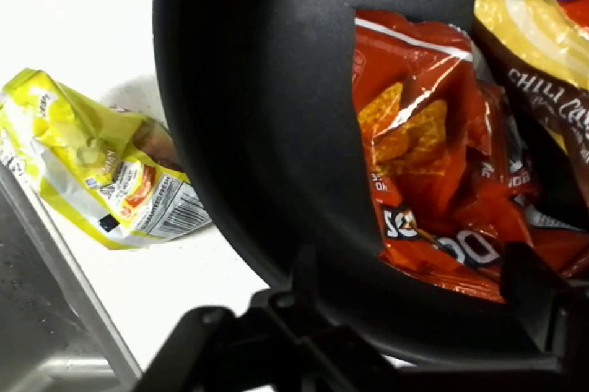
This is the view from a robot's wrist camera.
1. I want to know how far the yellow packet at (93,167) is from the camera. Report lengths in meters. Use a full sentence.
The camera sees the yellow packet at (93,167) at a depth of 0.260 meters.
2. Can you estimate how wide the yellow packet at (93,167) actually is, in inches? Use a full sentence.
The width of the yellow packet at (93,167) is 3.0 inches.
